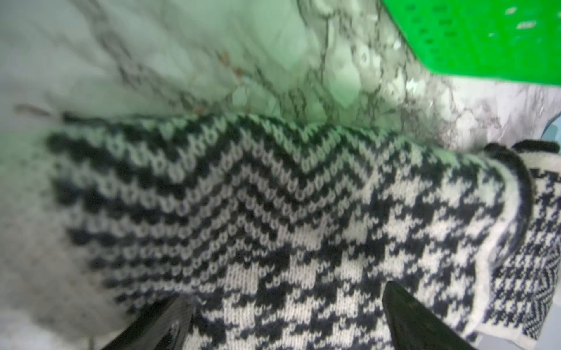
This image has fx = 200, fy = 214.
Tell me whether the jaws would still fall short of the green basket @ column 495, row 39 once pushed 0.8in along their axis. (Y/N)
Y.
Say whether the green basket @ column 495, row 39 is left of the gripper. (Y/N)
N.
